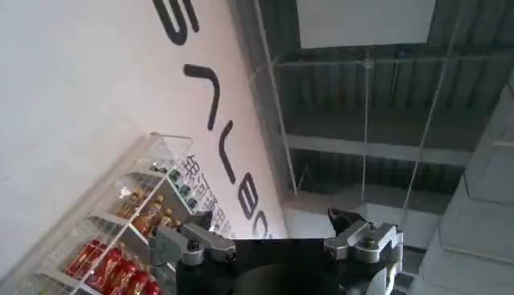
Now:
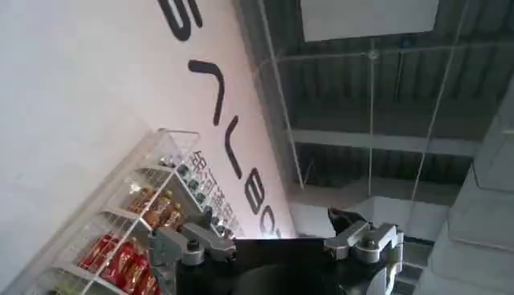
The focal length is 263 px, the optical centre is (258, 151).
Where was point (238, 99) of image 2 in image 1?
[233, 104]
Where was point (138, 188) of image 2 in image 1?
[128, 193]
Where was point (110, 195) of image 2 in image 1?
[99, 200]
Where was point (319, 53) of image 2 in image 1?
[315, 60]
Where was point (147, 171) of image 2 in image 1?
[138, 175]
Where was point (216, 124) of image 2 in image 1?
[210, 129]
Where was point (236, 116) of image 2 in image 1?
[231, 121]
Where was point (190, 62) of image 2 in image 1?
[185, 66]
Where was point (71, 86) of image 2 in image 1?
[63, 88]
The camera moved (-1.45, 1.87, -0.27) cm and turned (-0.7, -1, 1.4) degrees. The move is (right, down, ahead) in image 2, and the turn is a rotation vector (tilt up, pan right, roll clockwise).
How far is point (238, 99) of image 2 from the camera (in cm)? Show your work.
Same point in image 1: (233, 104)
Lens distortion: small
With the camera's turn undone = (233, 104) rotated by (0.7, 1, -1.4) degrees = (236, 101)
Shift in x = 236 - 238 = -2 px, too small to triangulate
Estimated depth: about 225.5 cm
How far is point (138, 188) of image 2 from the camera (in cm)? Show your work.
Same point in image 1: (128, 193)
Lens distortion: small
With the camera's turn undone = (128, 193) rotated by (0.7, 1, -1.4) degrees = (135, 192)
Shift in y = 192 - 188 = 4 px, too small to triangulate
Estimated depth: about 127.2 cm
